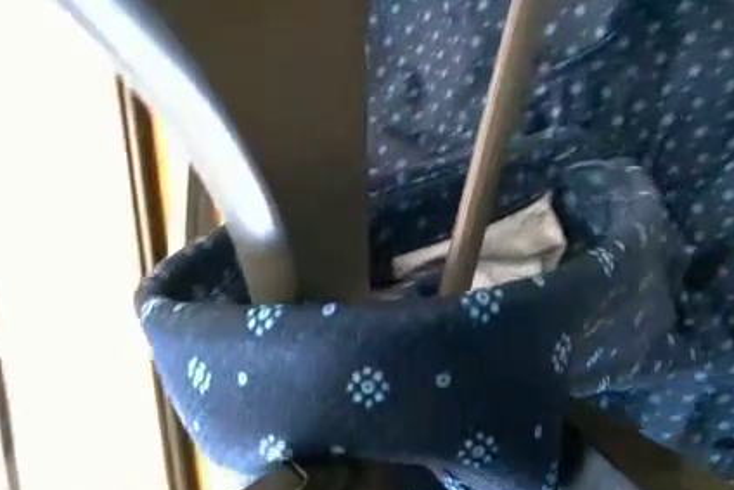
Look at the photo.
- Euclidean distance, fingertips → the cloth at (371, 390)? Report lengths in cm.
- 4.2 centimeters.
